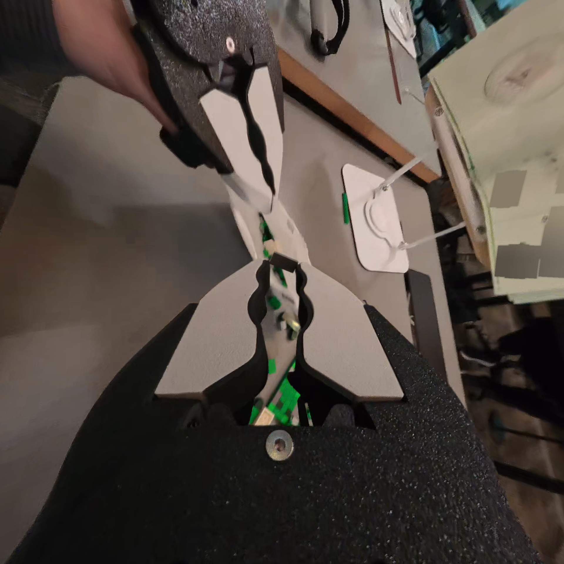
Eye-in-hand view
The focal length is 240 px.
what is distance of the spot at (507, 379) to the camera
A. 701.7 cm
B. 216.5 cm
C. 474.1 cm
D. 320.4 cm
B
Could you work out the distance between the spot at (202, 307) and the spot at (416, 343)?
A. 50.7 cm
B. 104.2 cm
A
Depth of the spot at (119, 311) from the viewer?
A. 11.3 cm
B. 22.1 cm
B
How far does the camera sit from the spot at (35, 106)?
A. 9.5 cm
B. 23.2 cm
C. 14.8 cm
B
camera to the spot at (536, 326) distance pls
A. 67.7 cm
B. 314.7 cm
C. 146.0 cm
C
